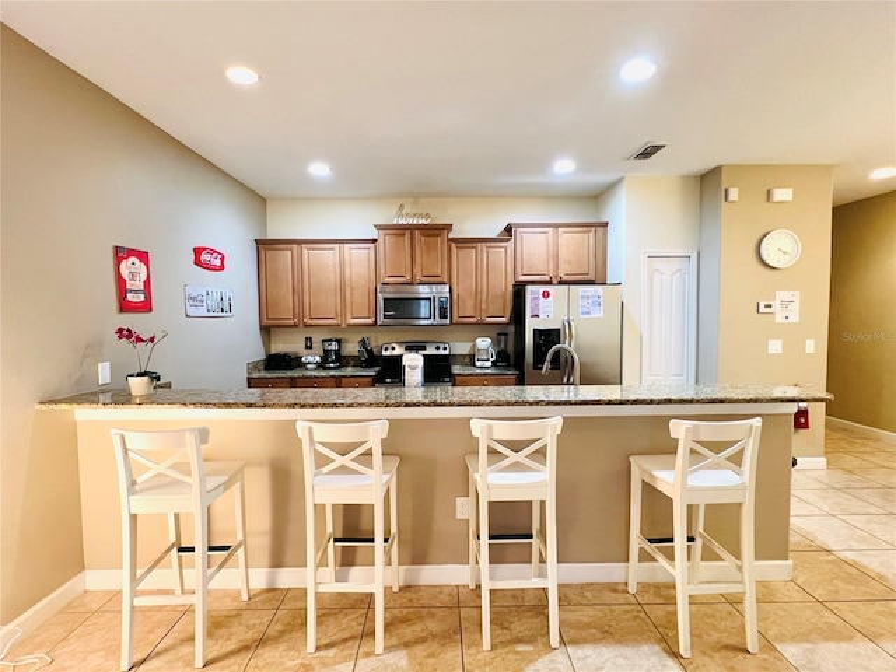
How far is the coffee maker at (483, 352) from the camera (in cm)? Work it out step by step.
Edge pixels: (484, 336), (484, 368)
Actual size ≈ 34.0 cm
Apparent size = 368 - 336 = 32 px
Focal length ≈ 430 px
Distance from the camera = focal length × actual size / apparent size = 430 × 34.0 / 32 = 456.9 cm
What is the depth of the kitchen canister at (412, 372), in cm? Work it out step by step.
Edge pixels: (413, 352), (412, 387)
Actual size ≈ 27.8 cm
Apparent size = √((413 - 412)² + (387 - 352)²) = 35 px
Distance from the camera = focal length × actual size / apparent size = 430 × 27.8 / 35 = 341.5 cm
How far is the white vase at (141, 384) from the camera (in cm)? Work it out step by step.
Edge pixels: (127, 381), (155, 381)
Actual size ≈ 15.3 cm
Apparent size = 155 - 127 = 28 px
Distance from the camera = focal length × actual size / apparent size = 430 × 15.3 / 28 = 235.0 cm
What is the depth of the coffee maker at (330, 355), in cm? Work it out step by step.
Edge pixels: (331, 337), (331, 368)
Actual size ≈ 33.7 cm
Apparent size = 368 - 337 = 31 px
Distance from the camera = focal length × actual size / apparent size = 430 × 33.7 / 31 = 467.5 cm
